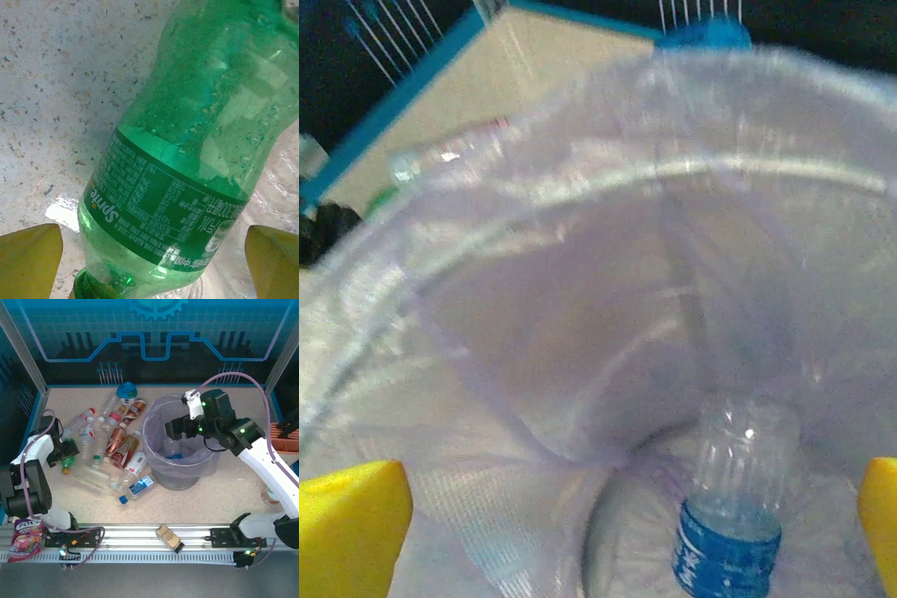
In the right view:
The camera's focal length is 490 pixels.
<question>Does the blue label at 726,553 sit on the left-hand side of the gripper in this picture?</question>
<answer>no</answer>
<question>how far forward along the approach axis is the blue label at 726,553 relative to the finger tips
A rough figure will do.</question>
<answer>12 cm</answer>
